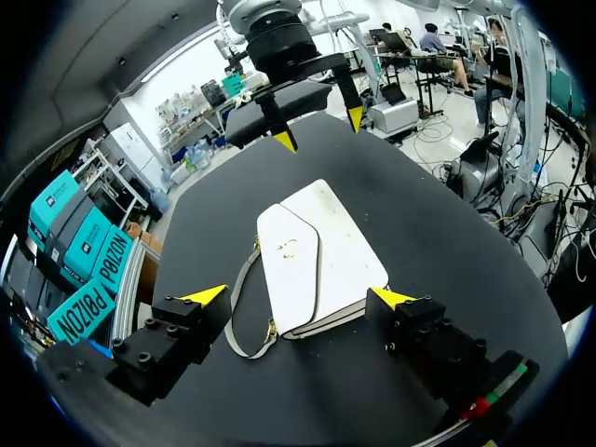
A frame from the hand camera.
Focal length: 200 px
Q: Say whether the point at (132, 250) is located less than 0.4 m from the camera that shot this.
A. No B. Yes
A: A
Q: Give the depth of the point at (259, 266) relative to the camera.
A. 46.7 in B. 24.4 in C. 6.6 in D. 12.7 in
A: D
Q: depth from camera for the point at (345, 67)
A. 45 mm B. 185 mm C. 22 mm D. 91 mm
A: B
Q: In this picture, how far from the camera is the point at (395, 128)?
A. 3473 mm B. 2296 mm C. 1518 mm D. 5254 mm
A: C
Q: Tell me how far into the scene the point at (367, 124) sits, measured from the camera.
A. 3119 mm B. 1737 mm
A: B
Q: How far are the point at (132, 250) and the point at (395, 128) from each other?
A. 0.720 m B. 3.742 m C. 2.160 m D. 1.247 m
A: C
